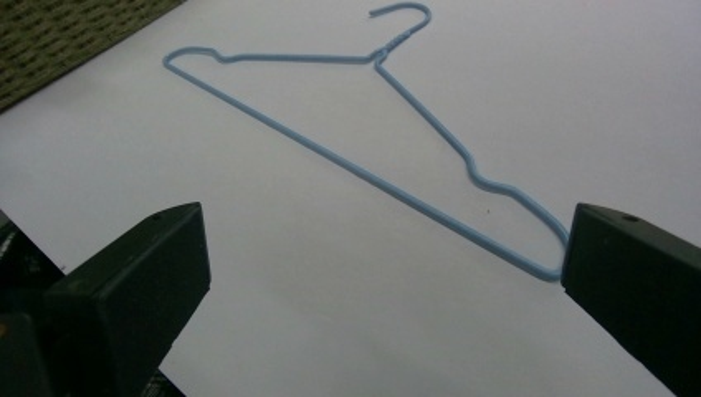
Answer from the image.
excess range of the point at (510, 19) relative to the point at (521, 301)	14.4 centimetres
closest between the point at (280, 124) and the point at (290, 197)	the point at (290, 197)
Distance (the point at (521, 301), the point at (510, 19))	26.4 centimetres
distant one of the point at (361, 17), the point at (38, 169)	the point at (361, 17)
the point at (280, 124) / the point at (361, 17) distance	16.3 centimetres
